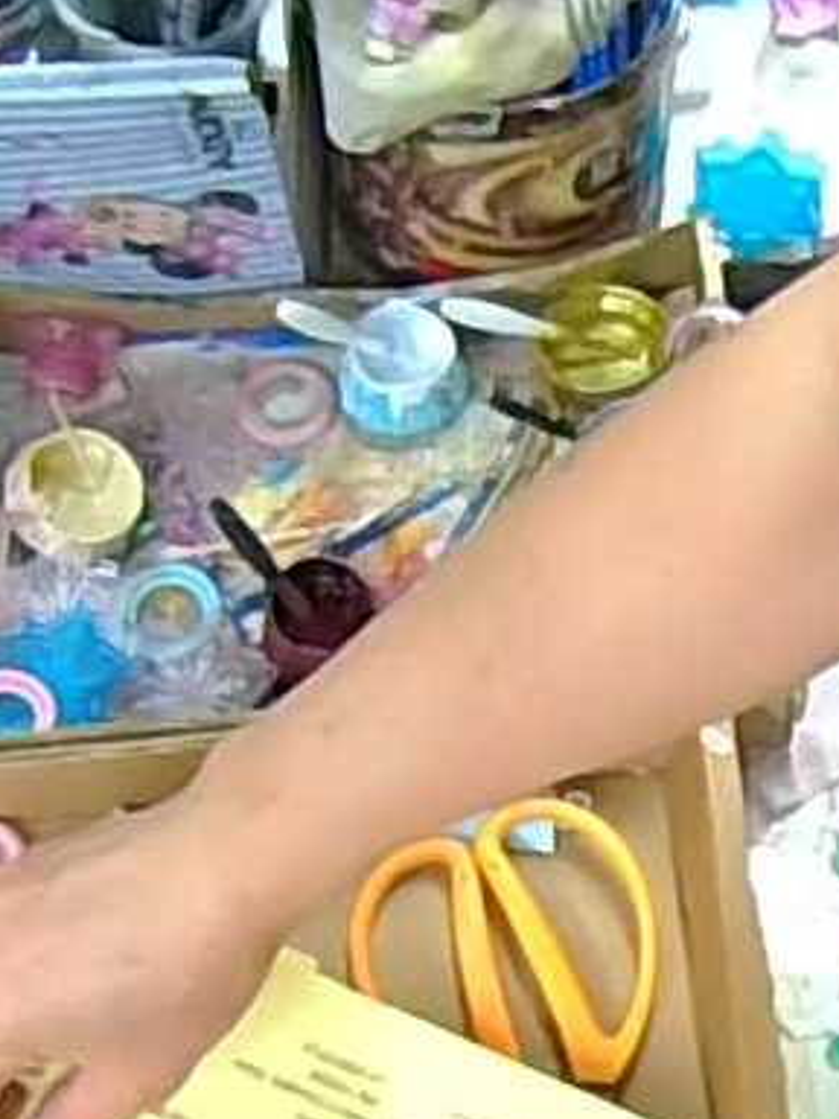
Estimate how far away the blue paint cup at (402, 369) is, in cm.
64.6
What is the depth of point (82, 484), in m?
0.602
